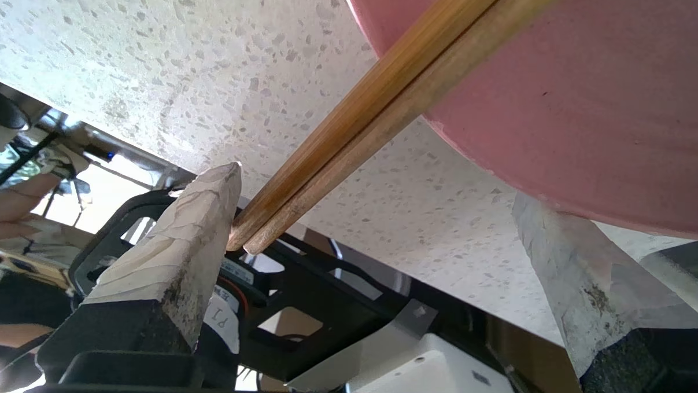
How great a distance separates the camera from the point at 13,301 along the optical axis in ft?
3.620

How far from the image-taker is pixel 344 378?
0.393 meters

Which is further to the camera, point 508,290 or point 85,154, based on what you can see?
point 85,154

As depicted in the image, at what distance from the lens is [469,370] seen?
1.375ft

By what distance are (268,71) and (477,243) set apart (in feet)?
0.416

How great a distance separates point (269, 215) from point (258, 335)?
0.900 feet

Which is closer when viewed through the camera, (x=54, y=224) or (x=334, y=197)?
(x=334, y=197)

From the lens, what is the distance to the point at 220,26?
0.371 ft

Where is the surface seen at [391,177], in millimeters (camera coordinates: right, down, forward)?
(17, -8, 156)

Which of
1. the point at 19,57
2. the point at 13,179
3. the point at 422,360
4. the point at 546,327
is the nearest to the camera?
the point at 19,57

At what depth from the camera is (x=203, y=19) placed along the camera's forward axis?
0.112 meters

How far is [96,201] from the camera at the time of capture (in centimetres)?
150.0

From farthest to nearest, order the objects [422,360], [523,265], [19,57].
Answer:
[422,360], [523,265], [19,57]

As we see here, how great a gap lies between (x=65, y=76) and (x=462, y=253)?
0.192 m

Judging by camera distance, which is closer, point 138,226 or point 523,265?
point 523,265

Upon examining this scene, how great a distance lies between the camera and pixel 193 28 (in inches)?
4.53

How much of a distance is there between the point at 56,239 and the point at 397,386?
1380 mm

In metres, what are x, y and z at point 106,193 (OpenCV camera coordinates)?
(-0.981, -0.012, 1.484)

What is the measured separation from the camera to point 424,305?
419 millimetres

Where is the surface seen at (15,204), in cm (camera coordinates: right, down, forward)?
(-111.6, 2.7, 122.3)

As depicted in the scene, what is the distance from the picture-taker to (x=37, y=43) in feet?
0.430

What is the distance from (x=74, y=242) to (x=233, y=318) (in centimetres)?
140.8

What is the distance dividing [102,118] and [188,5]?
0.081 meters
